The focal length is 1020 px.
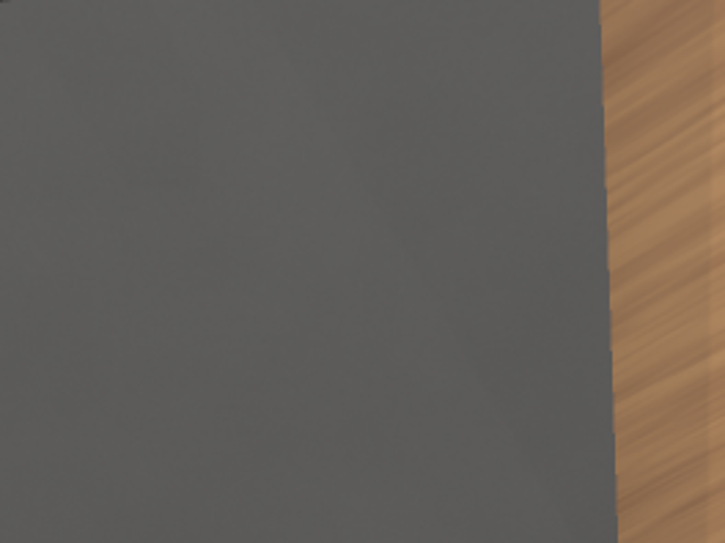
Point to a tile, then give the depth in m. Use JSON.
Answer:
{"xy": [221, 303], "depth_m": 0.133}

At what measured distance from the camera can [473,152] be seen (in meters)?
0.13

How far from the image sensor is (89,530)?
0.14m

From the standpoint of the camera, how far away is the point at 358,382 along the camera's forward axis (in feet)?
0.46

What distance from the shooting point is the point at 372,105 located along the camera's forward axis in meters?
0.13

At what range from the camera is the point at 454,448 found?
0.14 m

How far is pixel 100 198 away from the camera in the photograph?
12.7 cm
